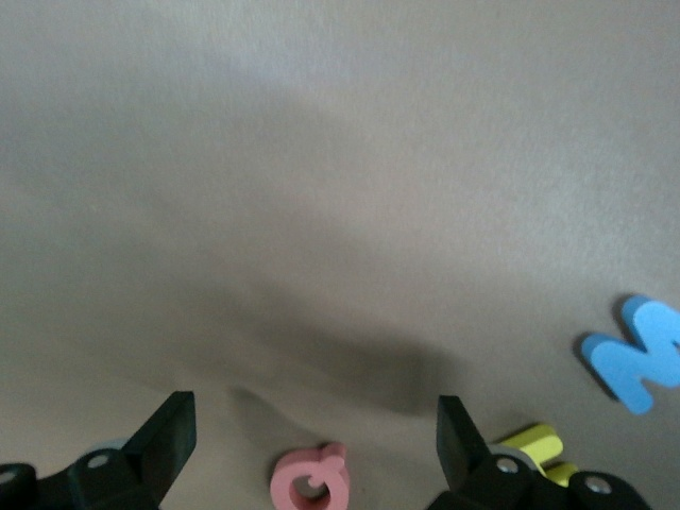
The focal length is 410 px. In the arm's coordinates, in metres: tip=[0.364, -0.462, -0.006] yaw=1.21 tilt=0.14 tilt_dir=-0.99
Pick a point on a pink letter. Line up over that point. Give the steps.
Pink letter: at (309, 481)
Going straight down, the gripper lands at: (318, 413)
Error right in the image ≈ -0.003 m
Error up in the image ≈ -0.027 m
Image right, in the arm's axes = (cos(yaw), sin(yaw)) = (cos(1.21), sin(1.21)) = (0.353, 0.936)
Image up, in the arm's axes = (-sin(yaw), cos(yaw)) = (-0.936, 0.353)
Move = error right × image right + error up × image up = -0.003 × (0.353, 0.936) + (-0.027) × (-0.936, 0.353) = (0.024, -0.012) m
Goal = tip + move = (0.364, -0.462) + (0.024, -0.012) = (0.388, -0.474) m
Length of the move = √(0.024² + (-0.012)²) = 0.027 m
Lined up before moving (within 0.02 m)? 0.027 ≥ 0.02, so no
